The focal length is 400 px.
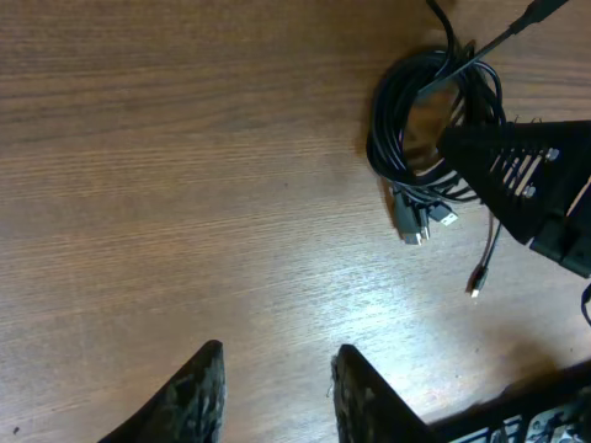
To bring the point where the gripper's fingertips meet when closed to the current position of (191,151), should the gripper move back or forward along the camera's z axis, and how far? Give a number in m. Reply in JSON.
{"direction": "forward", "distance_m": 0.133}

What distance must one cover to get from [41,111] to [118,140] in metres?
0.038

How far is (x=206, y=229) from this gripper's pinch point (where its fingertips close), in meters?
0.164

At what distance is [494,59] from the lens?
0.285 meters

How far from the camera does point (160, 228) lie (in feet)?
0.777

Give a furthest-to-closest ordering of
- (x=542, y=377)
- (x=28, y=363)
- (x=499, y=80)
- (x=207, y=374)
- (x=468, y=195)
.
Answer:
(x=542, y=377) → (x=468, y=195) → (x=499, y=80) → (x=28, y=363) → (x=207, y=374)

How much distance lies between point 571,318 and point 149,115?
478 millimetres

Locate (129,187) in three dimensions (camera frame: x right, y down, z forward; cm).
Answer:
(-9.3, -1.9, 22.2)

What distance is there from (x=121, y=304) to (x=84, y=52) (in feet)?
0.470

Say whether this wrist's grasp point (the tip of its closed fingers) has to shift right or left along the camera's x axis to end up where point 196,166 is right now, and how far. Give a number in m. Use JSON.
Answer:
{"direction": "left", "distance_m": 0.055}

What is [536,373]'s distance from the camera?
17.99 inches

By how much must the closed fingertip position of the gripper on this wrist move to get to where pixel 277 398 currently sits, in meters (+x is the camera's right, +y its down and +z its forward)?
(-0.012, 0.107, 0.223)

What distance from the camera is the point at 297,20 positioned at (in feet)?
0.740

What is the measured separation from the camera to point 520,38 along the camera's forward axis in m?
0.287

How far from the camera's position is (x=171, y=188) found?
0.231 meters

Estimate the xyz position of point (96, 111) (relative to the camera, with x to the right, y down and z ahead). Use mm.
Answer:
(-103, -57, 204)

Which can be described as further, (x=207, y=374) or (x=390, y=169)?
(x=390, y=169)

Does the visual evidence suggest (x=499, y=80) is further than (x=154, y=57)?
Yes

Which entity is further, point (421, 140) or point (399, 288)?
point (399, 288)

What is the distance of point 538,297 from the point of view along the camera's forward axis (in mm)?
406

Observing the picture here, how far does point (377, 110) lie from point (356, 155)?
0.105 feet

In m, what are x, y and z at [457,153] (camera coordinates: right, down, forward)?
(0.096, -0.041, 0.239)

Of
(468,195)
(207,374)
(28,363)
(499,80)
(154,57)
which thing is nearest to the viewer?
(207,374)

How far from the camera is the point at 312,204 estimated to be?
270 mm

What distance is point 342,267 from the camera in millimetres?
298

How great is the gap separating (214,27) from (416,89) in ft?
0.434

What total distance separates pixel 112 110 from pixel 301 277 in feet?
0.529
